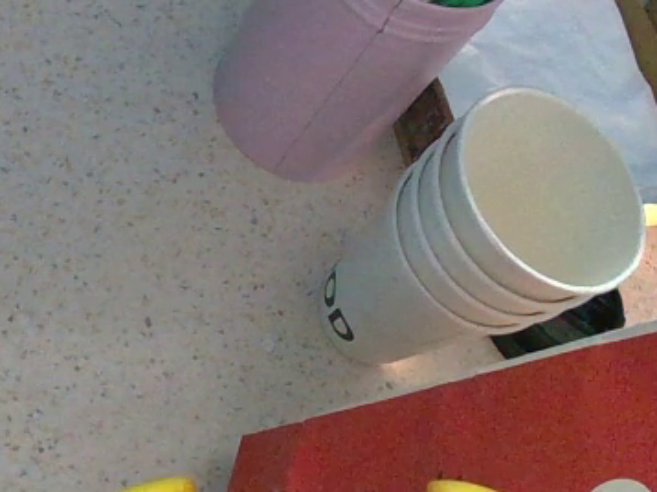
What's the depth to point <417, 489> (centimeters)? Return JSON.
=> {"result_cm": 20.5}
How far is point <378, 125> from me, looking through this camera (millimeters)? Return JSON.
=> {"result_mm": 385}
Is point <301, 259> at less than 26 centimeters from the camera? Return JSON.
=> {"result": false}
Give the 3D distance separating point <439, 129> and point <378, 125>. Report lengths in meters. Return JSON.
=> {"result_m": 0.059}
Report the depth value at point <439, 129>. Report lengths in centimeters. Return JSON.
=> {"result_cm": 42.9}
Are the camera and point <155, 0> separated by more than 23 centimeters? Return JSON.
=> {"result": true}
